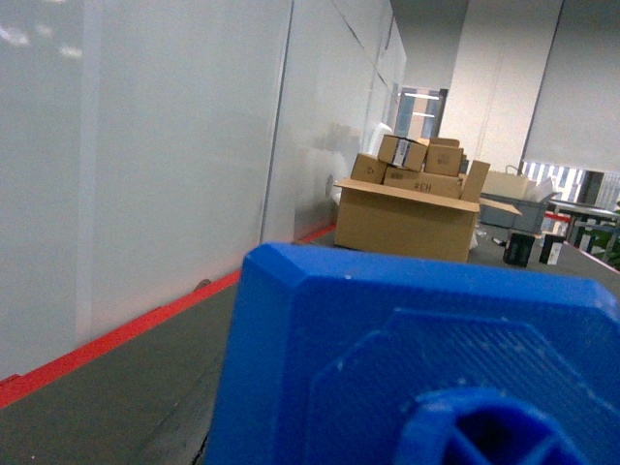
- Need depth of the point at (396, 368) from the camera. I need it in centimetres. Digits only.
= 7.3
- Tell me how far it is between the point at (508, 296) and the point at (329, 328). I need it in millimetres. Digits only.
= 36
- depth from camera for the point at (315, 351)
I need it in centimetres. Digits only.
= 7.1
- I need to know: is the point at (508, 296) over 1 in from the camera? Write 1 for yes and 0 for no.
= 1
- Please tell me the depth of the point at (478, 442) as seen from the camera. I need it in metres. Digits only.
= 0.070
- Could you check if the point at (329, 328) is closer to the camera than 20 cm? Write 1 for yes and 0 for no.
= 1
